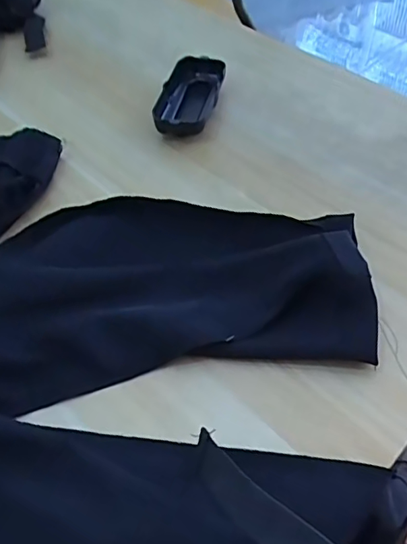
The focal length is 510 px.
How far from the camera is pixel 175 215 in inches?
15.88

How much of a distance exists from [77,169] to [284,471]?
0.321m

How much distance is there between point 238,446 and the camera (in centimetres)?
30.9

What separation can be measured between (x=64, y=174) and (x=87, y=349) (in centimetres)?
19.6

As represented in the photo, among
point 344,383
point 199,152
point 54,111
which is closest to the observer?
point 344,383

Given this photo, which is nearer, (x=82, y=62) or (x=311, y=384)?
(x=311, y=384)

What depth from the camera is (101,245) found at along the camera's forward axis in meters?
0.383

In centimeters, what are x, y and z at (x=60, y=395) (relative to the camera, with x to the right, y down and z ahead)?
(-9.3, 8.1, 33.3)

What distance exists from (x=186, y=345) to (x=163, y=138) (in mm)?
226

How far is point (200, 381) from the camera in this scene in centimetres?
33.4

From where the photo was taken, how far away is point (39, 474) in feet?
0.952

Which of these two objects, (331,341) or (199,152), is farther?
(199,152)

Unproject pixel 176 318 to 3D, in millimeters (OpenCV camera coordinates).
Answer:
(-19, 33, 358)

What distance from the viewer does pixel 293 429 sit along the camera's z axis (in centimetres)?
31.6

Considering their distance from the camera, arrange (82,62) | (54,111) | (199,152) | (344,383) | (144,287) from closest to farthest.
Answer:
1. (344,383)
2. (144,287)
3. (199,152)
4. (54,111)
5. (82,62)

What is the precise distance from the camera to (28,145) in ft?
1.490

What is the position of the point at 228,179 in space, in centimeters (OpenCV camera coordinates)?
(2.2, -8.1, 44.6)

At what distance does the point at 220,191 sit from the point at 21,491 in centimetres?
27.4

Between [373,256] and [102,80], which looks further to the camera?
[102,80]

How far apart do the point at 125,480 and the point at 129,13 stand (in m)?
0.559

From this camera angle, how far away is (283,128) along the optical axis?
0.490 meters

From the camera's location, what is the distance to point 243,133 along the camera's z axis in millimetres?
494

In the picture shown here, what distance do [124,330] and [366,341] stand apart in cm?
16.2
